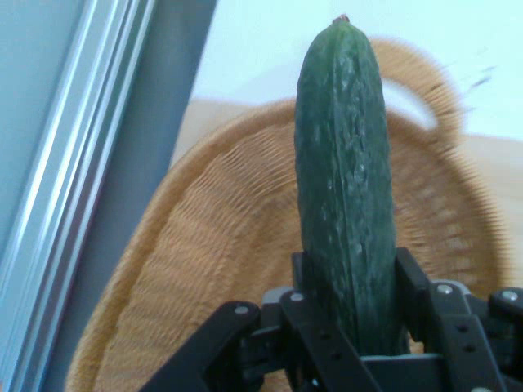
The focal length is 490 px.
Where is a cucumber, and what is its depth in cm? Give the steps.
Position in the image: (346, 204)
Edges: (298, 192), (389, 184)
Size in the image = √((389 - 298)² + (192 - 184)²) = 91 px
Actual size ≈ 3.1 cm
Distance from the camera = focal length · actual size / size in the image = 490 · 3.1 / 91 = 16.7 cm
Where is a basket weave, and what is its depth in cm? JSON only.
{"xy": [216, 236], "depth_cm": 41.2}
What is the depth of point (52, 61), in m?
0.566
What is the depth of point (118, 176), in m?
0.600
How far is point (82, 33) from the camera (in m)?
0.568
